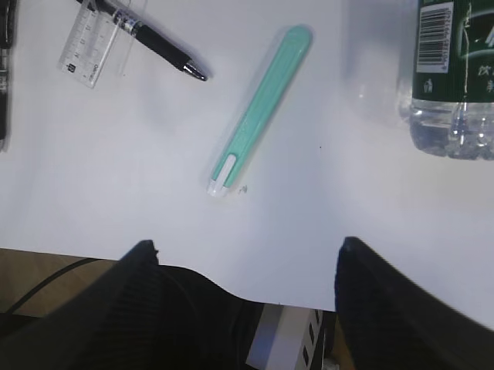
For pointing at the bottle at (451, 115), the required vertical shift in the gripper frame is up.
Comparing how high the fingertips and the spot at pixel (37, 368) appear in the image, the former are higher.
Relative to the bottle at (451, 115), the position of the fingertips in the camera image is lower.
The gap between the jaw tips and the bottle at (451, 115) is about 0.128 m.
